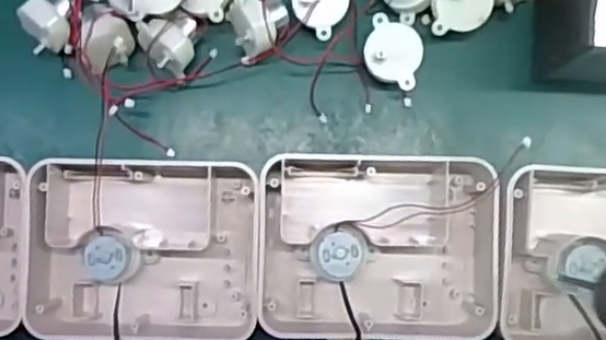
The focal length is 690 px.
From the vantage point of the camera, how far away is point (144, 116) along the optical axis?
1.327 ft

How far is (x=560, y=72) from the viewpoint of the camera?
1.229ft

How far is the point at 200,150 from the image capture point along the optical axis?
1.355ft

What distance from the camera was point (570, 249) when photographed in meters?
0.373

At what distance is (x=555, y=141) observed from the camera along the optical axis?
41.3 cm

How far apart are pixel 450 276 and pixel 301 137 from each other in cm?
12.0

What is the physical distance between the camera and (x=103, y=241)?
366 mm

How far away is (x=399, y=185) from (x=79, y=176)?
7.43 inches

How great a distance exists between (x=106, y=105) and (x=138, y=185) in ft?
0.176

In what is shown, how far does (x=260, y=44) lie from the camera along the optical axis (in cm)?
39.0

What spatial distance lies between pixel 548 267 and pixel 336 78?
0.529 ft

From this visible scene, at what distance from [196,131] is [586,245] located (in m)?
0.228

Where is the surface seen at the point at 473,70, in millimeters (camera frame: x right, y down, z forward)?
(99, -58, 411)

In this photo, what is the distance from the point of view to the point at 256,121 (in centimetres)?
41.7

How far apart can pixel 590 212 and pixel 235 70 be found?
0.743 ft

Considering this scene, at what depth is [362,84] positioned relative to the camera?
0.416 m

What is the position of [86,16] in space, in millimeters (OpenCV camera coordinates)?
(-124, -88, 390)

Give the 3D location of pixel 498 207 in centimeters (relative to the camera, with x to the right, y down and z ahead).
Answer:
(10.3, 2.0, 37.0)
